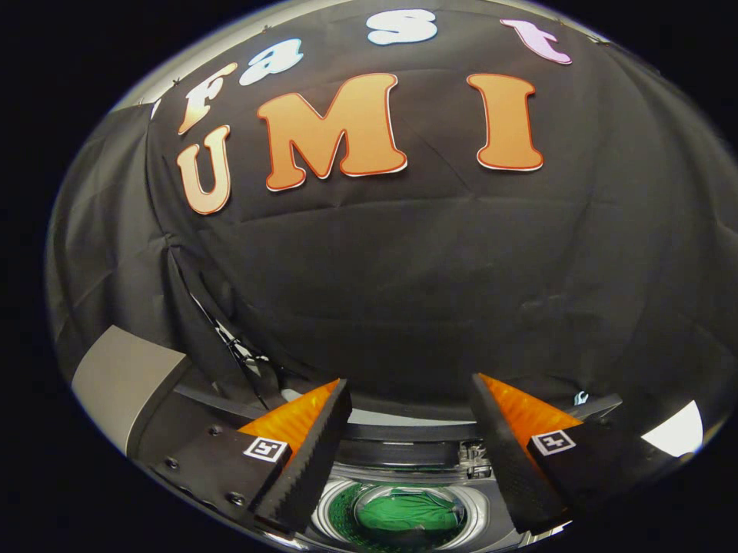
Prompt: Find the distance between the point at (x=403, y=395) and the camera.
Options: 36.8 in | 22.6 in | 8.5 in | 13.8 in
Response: 36.8 in

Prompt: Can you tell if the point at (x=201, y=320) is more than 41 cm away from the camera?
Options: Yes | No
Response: Yes

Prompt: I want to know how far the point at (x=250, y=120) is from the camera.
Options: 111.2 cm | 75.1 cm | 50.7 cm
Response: 50.7 cm

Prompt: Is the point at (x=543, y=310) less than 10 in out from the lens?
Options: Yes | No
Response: No

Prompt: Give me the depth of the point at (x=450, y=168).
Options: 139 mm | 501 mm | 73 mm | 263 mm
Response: 501 mm

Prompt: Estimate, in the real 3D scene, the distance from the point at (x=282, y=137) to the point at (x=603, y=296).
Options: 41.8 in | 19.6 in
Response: 41.8 in

